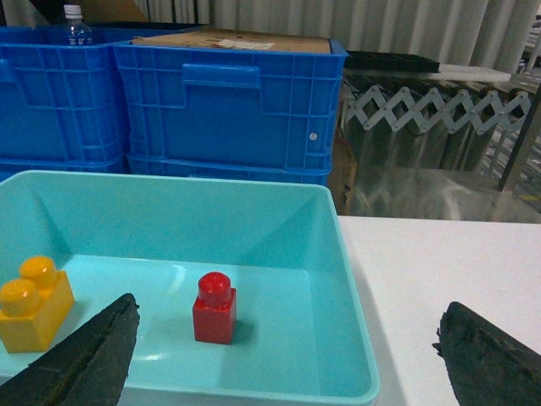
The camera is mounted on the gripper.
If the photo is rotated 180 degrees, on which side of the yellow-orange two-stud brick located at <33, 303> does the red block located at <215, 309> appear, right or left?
left

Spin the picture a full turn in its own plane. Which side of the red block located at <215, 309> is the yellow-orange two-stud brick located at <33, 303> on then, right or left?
left

